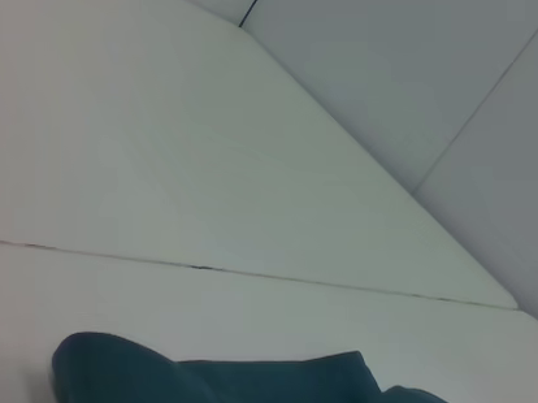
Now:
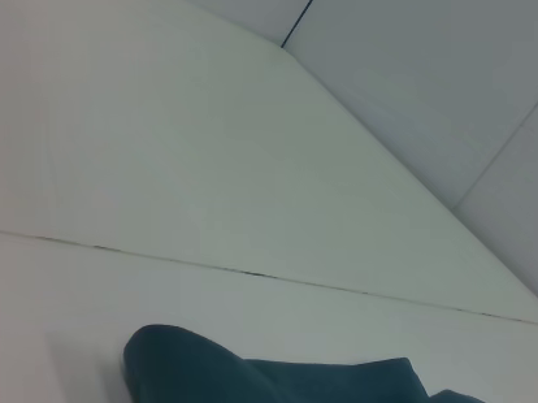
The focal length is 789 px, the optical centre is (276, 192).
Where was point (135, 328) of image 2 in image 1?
[64, 335]
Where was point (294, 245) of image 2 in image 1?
[245, 235]
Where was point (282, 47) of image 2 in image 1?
[240, 26]
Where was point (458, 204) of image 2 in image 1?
[417, 187]
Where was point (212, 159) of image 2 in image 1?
[161, 146]
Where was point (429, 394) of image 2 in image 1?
[382, 389]
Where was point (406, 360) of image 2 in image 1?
[357, 354]
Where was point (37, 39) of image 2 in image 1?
out of view
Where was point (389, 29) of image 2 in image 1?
[348, 8]
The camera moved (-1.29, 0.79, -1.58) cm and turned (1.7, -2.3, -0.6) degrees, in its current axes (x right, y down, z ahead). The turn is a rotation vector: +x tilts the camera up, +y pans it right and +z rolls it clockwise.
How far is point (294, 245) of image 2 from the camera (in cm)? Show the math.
Match in image 1: (245, 235)
Lens distortion: small
With the camera's turn undone = (245, 235) rotated by (-1.7, 2.3, 0.6) degrees = (276, 258)
Parallax in x = 276 - 294 = -18 px
Pixels from centre = 276 - 276 = 0 px
Depth = (focal length * move right - pixels from centre * move ahead) / parallax = (789 * (-1.29) - 0 * (-1.58)) / (-18) = (-1017.81 - 0) / (-18) = -1017.81 / (-18) = 56.5 cm
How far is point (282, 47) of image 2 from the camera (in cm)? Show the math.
Match in image 1: (240, 26)
Lens distortion: small
With the camera's turn undone = (240, 26) rotated by (-1.7, 2.3, 0.6) degrees = (273, 50)
Parallax in x = 273 - 282 = -9 px, too small to triangulate
Depth by eye: about 118.9 cm
